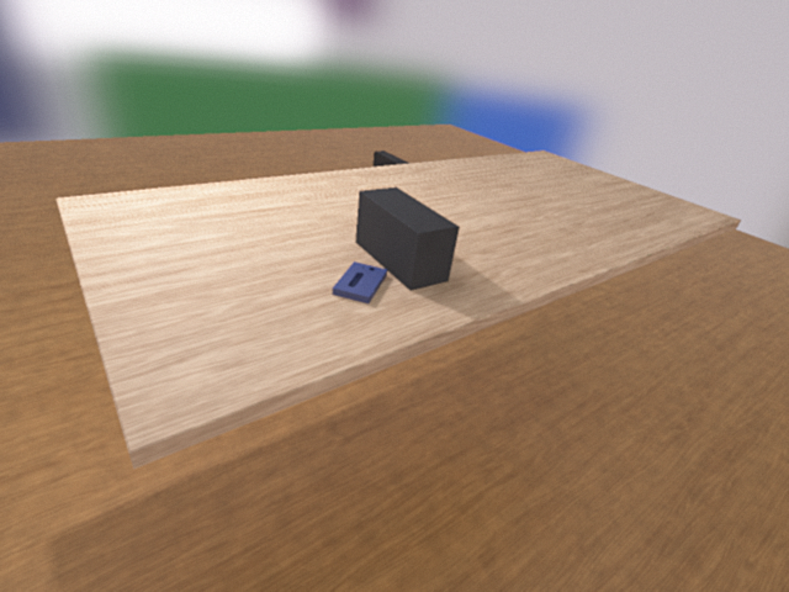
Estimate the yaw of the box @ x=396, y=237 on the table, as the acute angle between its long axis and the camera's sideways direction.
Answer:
57 degrees
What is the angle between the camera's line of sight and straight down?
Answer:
58 degrees
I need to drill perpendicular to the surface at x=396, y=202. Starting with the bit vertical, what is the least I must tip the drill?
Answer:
0 degrees
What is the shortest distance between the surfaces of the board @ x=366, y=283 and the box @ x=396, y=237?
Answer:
0.4 inches
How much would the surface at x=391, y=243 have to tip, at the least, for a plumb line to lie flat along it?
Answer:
0 degrees
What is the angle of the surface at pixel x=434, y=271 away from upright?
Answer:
0 degrees
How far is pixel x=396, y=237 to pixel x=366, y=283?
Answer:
4.1 inches
